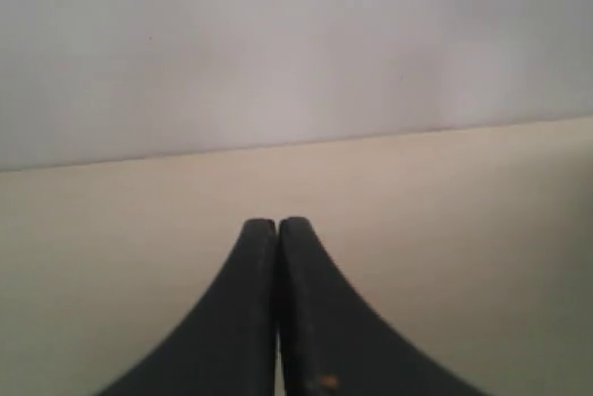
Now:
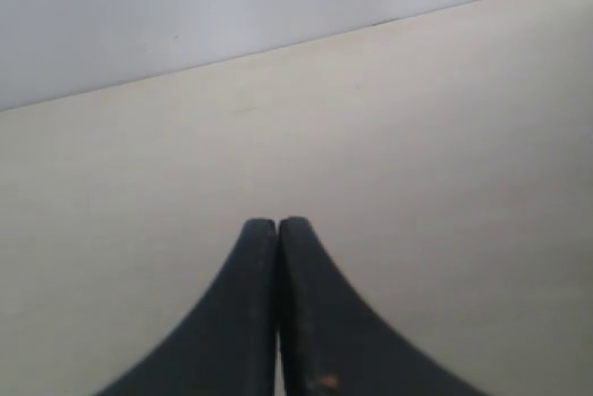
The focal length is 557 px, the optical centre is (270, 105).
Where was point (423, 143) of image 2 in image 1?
[479, 261]
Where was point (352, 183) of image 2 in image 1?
[405, 292]
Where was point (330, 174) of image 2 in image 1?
[384, 279]
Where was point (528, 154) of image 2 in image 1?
[587, 290]
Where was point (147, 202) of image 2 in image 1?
[203, 280]
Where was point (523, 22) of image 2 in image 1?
[586, 146]
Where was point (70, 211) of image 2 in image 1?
[129, 277]
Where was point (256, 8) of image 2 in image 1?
[322, 98]
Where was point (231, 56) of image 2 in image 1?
[292, 139]
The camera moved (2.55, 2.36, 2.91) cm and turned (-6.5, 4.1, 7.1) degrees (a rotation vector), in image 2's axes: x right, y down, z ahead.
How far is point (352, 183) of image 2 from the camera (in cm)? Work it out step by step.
Match in image 1: (405, 292)
Lens distortion: small
Corrected for the turn = (405, 292) rotated by (6.5, -4.1, -7.1) degrees = (377, 207)
Disparity in x = 377 - 352 = 25 px
Pixels from centre = 377 - 270 = 107 px
Depth = (focal length × move right - pixels from centre × move ahead) / disparity = (557 × 2.55 - 107 × 2.91) / 25 = (1420.35 - 311.37) / 25 = 1108.98 / 25 = 44.4 cm
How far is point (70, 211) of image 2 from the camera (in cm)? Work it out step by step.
Match in image 1: (129, 277)
Lens distortion: small
Corrected for the turn = (129, 277) rotated by (6.5, -4.1, -7.1) degrees = (109, 231)
Disparity in x = 109 - 70 = 39 px
Pixels from centre = 109 - 270 = -161 px
Depth = (focal length × move right - pixels from centre × move ahead) / disparity = (557 × 2.55 - (-161) × 2.91) / 39 = (1420.35 - (-468.51)) / 39 = 1888.86 / 39 = 48.4 cm
